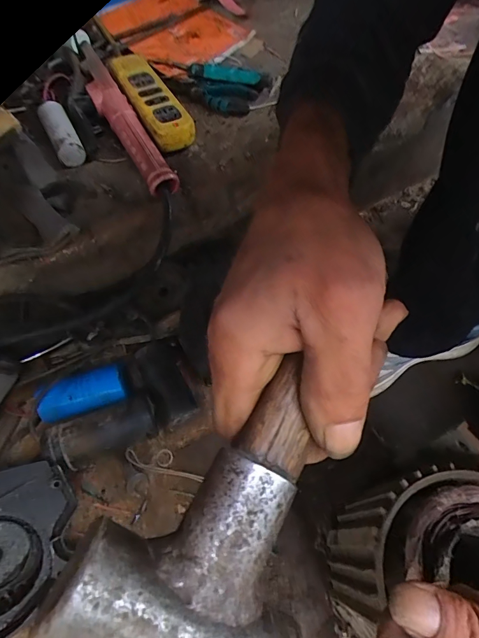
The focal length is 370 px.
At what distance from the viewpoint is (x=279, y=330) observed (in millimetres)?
144

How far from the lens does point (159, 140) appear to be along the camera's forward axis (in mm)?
490

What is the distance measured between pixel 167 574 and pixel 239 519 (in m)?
0.03

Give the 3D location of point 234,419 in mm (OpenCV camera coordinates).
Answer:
(-2, 42, 154)

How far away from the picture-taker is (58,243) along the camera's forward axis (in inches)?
17.03

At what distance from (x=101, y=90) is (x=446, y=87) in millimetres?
550

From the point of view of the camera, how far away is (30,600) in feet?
1.19

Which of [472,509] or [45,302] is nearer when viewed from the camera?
[472,509]

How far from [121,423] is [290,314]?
0.34 metres

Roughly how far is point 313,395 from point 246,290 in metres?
0.05

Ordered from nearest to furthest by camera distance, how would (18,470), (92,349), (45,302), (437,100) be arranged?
(18,470), (45,302), (92,349), (437,100)

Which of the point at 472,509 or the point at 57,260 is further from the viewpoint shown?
the point at 57,260

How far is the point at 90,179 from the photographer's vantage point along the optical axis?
0.49 m

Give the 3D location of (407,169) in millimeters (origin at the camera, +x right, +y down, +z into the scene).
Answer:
(309, -274, 673)

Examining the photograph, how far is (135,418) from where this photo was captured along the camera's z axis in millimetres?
426

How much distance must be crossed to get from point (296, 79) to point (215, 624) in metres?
0.29

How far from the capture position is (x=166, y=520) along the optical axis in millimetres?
431

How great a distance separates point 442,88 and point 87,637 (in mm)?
794

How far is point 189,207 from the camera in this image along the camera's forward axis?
19.64 inches

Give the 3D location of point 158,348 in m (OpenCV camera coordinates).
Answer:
(-0.108, 0.039, 0.487)

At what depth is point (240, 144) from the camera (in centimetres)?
52.8

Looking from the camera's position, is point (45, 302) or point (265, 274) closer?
point (265, 274)

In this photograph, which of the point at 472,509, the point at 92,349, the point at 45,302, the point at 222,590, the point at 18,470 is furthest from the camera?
the point at 92,349
